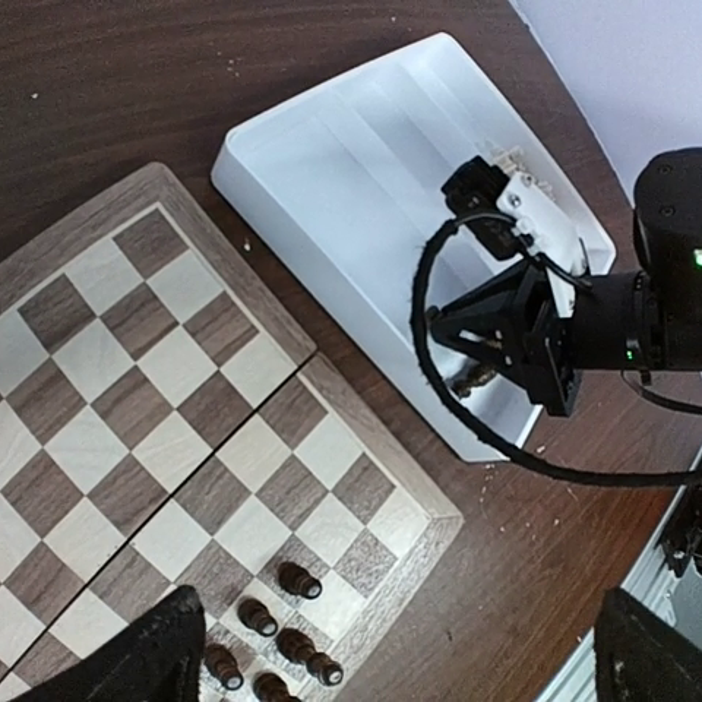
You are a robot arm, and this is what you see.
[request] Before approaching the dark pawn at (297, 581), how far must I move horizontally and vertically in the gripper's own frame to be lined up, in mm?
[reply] Left: 50 millimeters / down: 99 millimeters
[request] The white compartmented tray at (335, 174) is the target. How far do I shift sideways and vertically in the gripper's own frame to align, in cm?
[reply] Left: 5 centimeters / up: 7 centimeters
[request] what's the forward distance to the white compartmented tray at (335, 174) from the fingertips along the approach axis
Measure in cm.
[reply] 29 centimeters
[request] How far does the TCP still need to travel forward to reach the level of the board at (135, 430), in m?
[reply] 0.11 meters
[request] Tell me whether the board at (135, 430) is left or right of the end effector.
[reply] Left
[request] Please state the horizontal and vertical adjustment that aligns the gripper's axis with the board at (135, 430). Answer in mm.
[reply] Left: 126 millimeters / down: 28 millimeters
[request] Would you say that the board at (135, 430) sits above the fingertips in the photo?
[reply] Yes
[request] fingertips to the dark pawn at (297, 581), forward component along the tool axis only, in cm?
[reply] 9 centimeters
